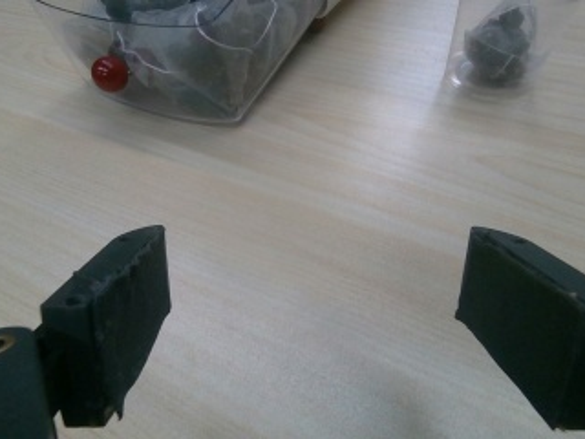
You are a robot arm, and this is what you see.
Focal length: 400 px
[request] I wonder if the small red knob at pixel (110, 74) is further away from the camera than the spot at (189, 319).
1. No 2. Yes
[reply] 2
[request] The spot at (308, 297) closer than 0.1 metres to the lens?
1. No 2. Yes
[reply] 1
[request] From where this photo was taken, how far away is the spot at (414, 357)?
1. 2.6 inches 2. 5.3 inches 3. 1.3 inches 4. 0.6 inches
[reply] 2
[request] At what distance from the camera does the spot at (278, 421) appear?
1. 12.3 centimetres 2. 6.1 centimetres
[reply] 1
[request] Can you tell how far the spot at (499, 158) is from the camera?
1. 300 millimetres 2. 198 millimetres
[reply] 2
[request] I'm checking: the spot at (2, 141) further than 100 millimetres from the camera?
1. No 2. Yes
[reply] 2
